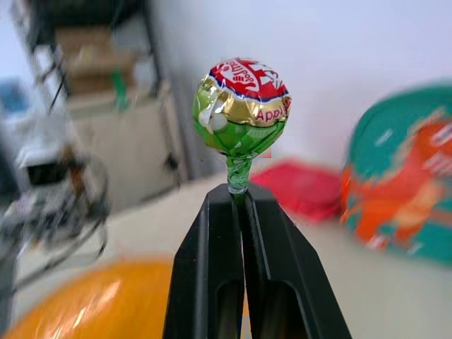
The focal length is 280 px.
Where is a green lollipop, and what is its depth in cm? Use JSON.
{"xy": [240, 106], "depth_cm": 7.2}
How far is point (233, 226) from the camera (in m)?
0.070
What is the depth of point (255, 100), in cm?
7.3
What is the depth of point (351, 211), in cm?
48.6
